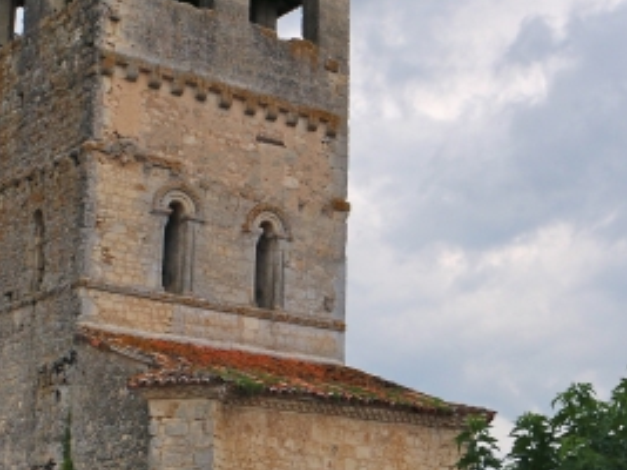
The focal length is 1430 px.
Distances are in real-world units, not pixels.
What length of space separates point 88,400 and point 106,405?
52cm

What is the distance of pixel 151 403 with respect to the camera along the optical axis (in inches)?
744

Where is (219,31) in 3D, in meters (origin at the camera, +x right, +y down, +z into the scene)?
(-1.54, -3.30, 23.47)

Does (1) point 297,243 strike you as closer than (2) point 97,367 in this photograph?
No

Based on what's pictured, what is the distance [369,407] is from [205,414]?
113 inches

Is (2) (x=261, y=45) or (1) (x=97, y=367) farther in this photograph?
(2) (x=261, y=45)

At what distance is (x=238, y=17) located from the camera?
934 inches

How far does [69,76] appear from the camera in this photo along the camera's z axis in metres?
22.7

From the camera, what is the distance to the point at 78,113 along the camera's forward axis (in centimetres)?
2224

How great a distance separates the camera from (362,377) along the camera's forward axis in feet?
74.9

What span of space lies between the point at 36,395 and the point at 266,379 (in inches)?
153

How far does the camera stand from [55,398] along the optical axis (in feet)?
68.7

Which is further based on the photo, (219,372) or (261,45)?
(261,45)

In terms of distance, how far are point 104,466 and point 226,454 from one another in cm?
192

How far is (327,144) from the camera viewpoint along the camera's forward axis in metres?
24.6

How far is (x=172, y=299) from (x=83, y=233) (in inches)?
70.3

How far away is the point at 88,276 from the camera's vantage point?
2120cm

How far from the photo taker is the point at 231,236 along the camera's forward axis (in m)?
23.1

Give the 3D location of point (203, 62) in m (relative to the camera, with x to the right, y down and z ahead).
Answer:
(-1.79, -2.78, 23.24)

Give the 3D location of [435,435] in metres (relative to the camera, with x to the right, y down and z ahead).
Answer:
(1.82, 3.00, 21.31)

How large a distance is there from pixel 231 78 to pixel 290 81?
1192mm
